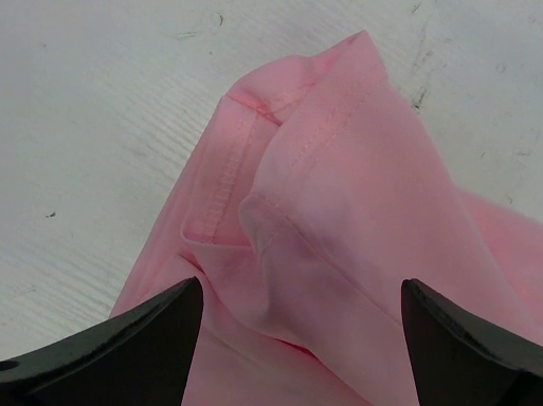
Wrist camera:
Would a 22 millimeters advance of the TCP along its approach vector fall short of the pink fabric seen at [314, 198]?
Yes.
